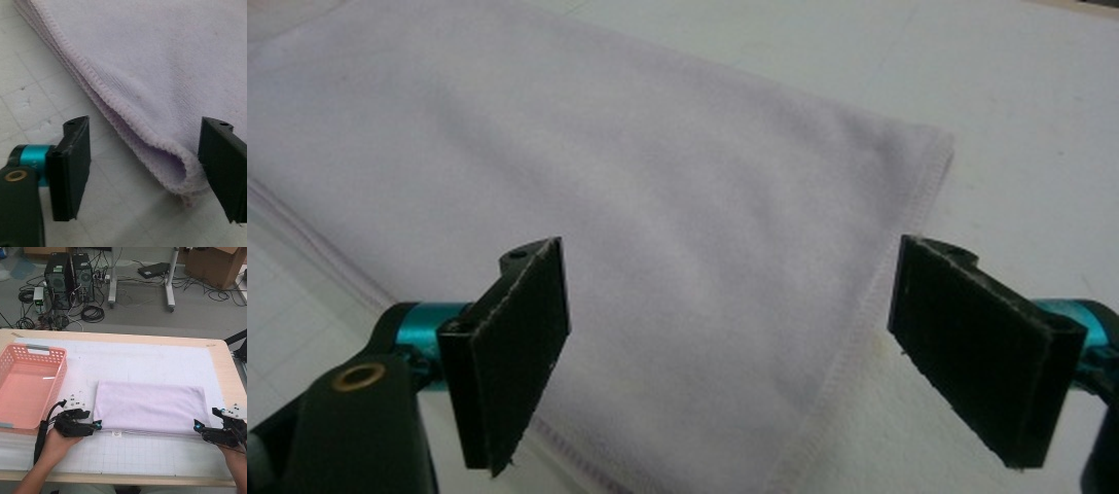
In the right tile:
(1) Can you estimate how far pixel column 1029, row 276 is from the mat at column 793, row 192? No need to be exact. Spell it out.
Solution: Four inches.
(2) For this image, determine the depth of pixel column 881, row 229. No need to be exact. Spell it out.
Solution: Seven inches.
(3) Is the distance from the camera to the mat at column 793, row 192 smaller than the distance from the camera to pixel column 848, row 374?
Solution: Nope.
(4) What's nearer the camera in this picture, pixel column 787, row 119 or pixel column 1029, row 276?
Solution: Pixel column 1029, row 276.
(5) From the camera's point of view, is pixel column 539, row 83 more than 8 inches away?
Solution: Yep.
(6) What distance separates pixel column 881, row 291 from the camera? No need to be exact. Spell it out.
Solution: Six inches.
